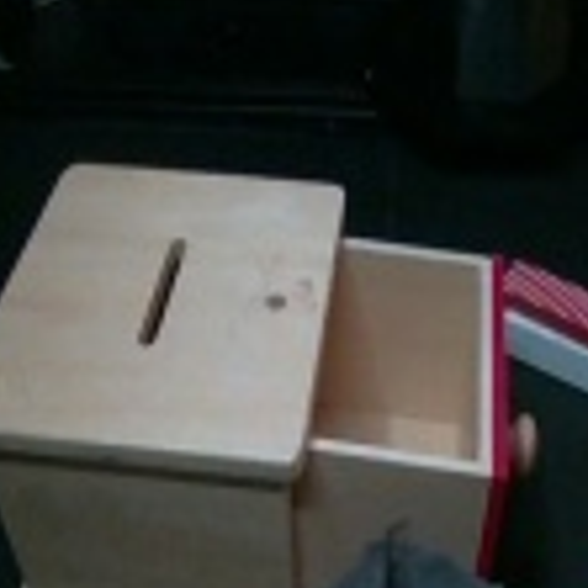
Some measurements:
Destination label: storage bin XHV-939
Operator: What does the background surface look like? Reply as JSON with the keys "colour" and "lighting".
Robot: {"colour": "very dark, nearly black", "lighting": "dim"}
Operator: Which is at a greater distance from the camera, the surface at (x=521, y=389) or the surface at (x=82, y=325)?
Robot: the surface at (x=521, y=389)
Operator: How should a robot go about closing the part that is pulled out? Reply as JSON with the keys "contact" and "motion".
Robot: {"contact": "the red front panel or its round knob", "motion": "push gently and straight in towards the box body"}
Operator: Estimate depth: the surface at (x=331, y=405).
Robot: 0.469 meters
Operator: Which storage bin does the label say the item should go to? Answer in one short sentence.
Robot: The item should go to storage bin XHV-939.
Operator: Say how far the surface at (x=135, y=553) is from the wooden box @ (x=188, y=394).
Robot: 0.068 meters
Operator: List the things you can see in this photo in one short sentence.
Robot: There is a light wooden box with an open drawer, a red-and-white striped object at the right, and a blurry grey shape at the bottom edge.
